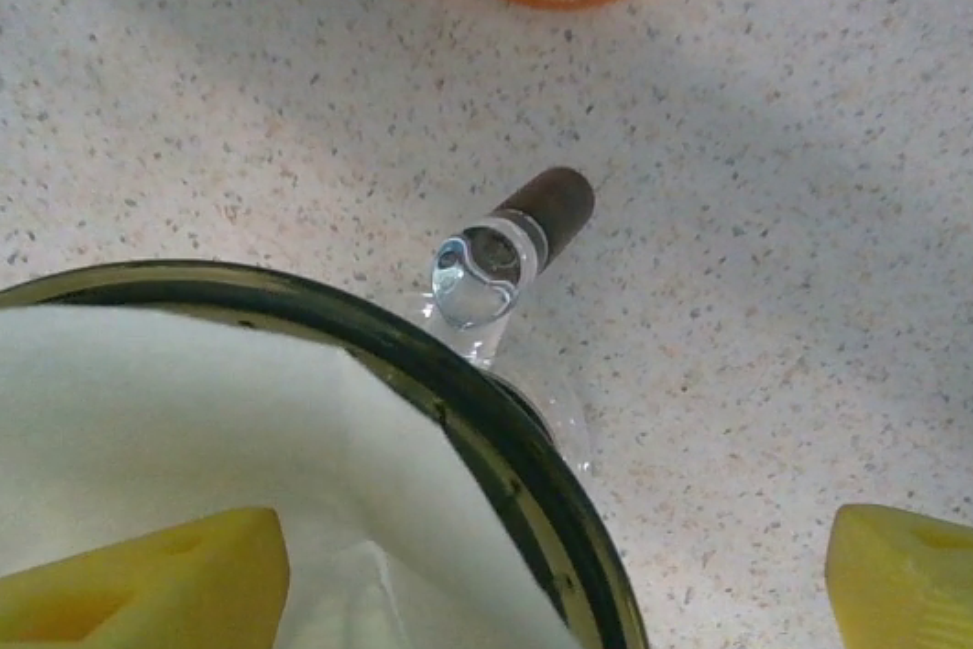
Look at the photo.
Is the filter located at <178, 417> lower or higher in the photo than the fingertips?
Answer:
higher
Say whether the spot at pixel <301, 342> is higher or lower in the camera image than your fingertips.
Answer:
higher
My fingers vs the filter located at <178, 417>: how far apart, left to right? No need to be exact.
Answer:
0.05 m to the left
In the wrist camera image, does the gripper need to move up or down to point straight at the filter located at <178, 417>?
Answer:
up
